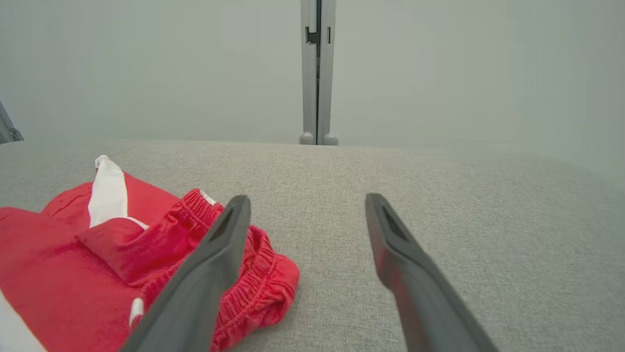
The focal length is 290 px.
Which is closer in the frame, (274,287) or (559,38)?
(274,287)

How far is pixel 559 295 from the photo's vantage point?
9.11 inches

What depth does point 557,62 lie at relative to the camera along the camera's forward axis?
0.661 m

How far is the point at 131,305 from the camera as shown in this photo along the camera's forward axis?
0.188 metres

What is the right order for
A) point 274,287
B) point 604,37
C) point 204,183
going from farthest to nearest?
point 604,37, point 204,183, point 274,287

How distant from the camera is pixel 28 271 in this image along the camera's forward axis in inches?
8.07

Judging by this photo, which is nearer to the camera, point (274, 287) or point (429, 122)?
point (274, 287)

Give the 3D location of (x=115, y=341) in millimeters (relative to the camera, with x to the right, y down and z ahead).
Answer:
(-125, 105, 174)

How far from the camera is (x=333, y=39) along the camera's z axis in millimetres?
686

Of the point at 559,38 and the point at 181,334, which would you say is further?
the point at 559,38

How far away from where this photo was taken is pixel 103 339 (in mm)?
174

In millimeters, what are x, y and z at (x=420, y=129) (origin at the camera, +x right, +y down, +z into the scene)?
(282, -119, 775)

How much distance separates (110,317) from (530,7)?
85.5cm

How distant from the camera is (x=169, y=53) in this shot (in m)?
0.732

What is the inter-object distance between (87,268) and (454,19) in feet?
2.504

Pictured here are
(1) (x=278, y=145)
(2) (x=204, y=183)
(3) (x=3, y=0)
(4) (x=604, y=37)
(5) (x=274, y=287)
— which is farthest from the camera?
(3) (x=3, y=0)

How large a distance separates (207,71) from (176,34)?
0.365ft

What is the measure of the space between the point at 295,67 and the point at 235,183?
473 mm

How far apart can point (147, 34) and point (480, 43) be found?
791 mm

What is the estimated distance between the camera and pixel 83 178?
1.182ft

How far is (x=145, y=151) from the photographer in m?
0.436

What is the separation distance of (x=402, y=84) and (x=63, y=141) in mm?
715

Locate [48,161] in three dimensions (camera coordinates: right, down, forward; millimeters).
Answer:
(-396, -21, 407)
